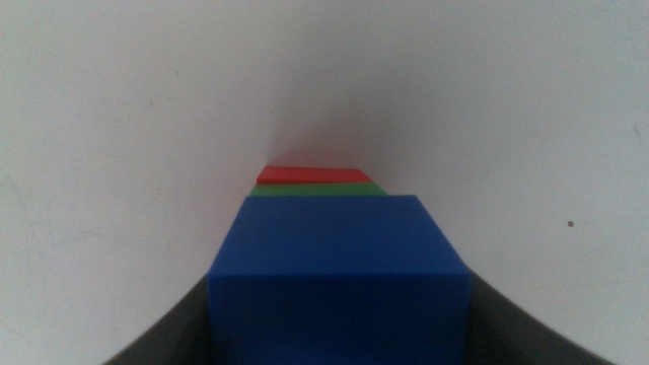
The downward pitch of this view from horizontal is 81 deg.
